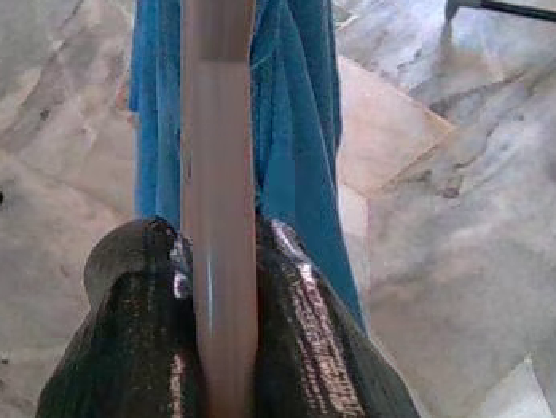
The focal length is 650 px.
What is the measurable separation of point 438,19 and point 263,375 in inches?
49.04

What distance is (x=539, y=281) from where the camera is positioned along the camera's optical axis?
0.902 meters

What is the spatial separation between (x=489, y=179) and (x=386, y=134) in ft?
0.560

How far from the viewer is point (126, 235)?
0.080 m

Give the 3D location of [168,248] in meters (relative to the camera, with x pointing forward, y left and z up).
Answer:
(0.075, 0.013, -0.005)

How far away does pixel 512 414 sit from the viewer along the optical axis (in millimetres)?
804

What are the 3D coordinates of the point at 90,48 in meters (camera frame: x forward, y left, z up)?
(1.233, 0.369, 0.314)

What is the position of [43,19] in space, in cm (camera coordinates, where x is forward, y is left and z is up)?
(129.9, 48.8, 39.4)

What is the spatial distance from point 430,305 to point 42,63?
849 mm

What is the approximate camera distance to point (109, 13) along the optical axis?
129.7 centimetres

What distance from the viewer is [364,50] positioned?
118.5 centimetres

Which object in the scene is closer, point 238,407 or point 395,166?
point 238,407

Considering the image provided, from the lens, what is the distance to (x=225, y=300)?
0.214 feet

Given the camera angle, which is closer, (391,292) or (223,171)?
(223,171)

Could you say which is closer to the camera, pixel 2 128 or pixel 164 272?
pixel 164 272

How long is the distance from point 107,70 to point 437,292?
0.716 meters

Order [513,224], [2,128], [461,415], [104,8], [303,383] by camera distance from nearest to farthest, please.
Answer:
[303,383], [461,415], [513,224], [2,128], [104,8]

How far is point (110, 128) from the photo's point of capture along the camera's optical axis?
1.102 metres

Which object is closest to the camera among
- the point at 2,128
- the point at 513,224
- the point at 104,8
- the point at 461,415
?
the point at 461,415

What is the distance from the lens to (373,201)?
0.988 m

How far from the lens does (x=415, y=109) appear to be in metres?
1.092
